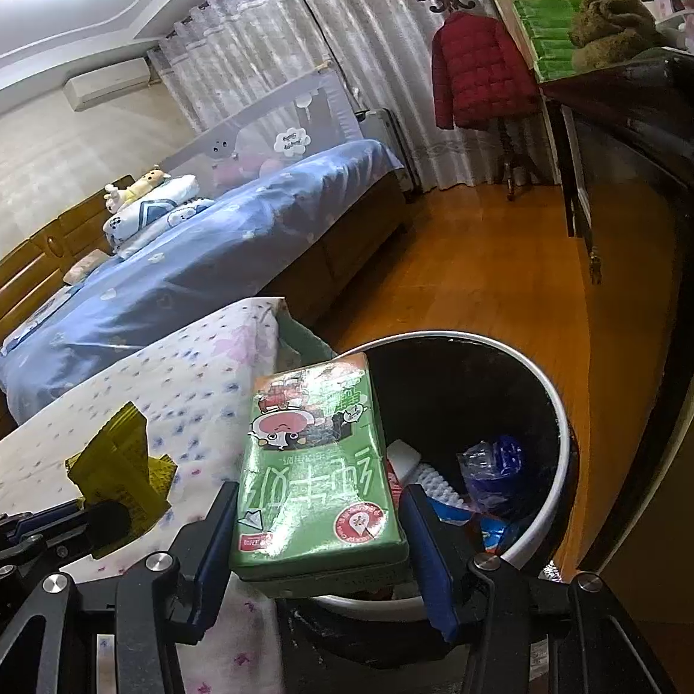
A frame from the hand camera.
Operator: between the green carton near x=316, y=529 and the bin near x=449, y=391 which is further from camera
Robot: the bin
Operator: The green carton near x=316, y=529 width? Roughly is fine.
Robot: 5 centimetres
